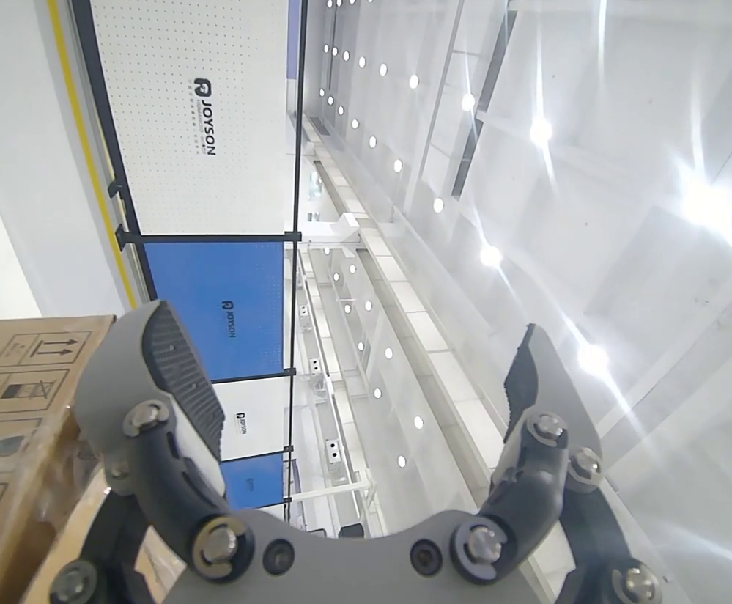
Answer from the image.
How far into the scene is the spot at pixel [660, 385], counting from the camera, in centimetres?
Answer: 587.8 centimetres
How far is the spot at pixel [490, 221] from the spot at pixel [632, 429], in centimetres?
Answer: 532.5 centimetres
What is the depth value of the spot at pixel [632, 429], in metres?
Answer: 6.140 metres
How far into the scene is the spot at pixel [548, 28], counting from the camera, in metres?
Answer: 7.074 metres
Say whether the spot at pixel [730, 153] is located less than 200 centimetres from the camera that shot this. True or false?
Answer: false
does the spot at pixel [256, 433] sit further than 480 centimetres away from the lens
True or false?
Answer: false
